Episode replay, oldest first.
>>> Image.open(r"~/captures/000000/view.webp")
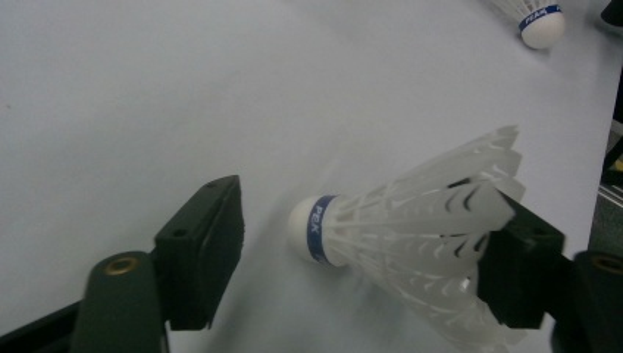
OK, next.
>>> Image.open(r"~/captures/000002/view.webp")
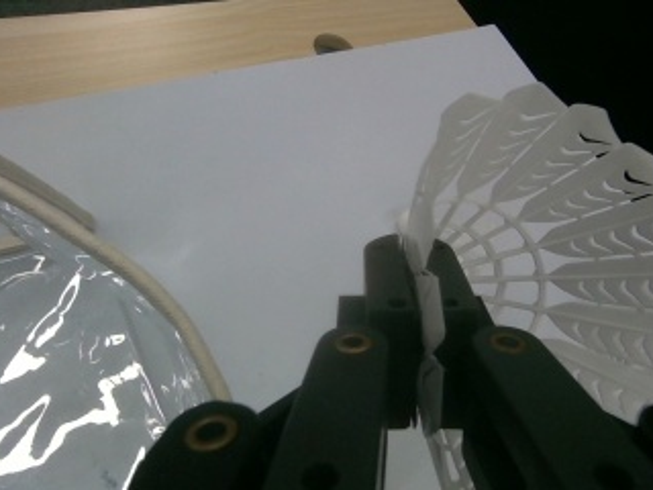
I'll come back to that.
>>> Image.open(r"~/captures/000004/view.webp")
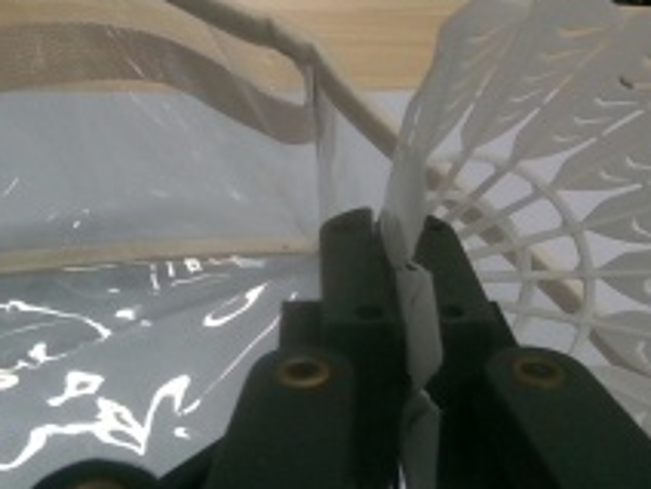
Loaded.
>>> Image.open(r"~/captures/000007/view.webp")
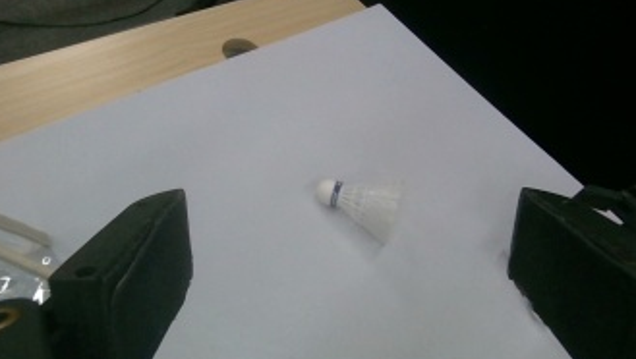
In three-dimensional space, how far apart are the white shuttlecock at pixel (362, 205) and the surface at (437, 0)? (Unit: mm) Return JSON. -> {"answer_mm": 832}
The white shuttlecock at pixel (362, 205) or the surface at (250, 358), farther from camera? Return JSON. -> {"answer": "white shuttlecock at pixel (362, 205)"}
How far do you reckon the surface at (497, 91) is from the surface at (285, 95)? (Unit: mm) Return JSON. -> {"answer_mm": 664}
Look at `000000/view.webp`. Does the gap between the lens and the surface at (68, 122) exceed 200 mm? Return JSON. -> {"answer": false}
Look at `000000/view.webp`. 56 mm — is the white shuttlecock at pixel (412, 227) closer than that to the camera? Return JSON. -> {"answer": false}
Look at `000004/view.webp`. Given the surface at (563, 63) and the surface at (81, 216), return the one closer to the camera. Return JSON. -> {"answer": "surface at (563, 63)"}
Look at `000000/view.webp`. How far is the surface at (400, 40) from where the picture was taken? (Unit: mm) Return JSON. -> {"answer_mm": 217}
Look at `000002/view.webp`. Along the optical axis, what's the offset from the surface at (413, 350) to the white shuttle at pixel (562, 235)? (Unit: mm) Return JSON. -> {"answer_mm": 79}
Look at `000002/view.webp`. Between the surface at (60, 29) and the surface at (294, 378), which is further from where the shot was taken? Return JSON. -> {"answer": "surface at (60, 29)"}
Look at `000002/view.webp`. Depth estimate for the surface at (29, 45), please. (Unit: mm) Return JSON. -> {"answer_mm": 370}
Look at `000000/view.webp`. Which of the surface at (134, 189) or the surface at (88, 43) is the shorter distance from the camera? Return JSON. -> {"answer": "surface at (134, 189)"}
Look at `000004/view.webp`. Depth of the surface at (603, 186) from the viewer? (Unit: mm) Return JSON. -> {"answer_mm": 162}
